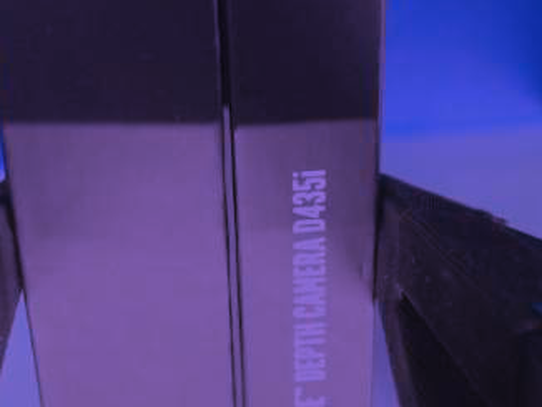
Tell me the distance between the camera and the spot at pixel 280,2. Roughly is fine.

Its depth is about 134 millimeters.

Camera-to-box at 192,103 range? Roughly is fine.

Roughly 139 millimeters.

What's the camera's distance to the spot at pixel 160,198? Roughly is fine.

That's 144 millimeters.

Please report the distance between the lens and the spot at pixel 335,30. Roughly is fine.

Looks like 137 millimeters.

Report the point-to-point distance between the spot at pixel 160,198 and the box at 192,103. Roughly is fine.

It's about 14 millimeters.

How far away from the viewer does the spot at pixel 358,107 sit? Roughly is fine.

142 millimeters, roughly.

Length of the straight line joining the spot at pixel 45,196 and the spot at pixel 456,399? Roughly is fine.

approx 60 millimeters

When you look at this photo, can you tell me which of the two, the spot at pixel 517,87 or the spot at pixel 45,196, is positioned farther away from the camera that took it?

My answer is the spot at pixel 517,87.

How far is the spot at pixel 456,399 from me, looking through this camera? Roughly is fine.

135 millimeters, roughly.

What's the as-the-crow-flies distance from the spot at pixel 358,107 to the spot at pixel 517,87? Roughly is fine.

Estimated: 219 millimeters.

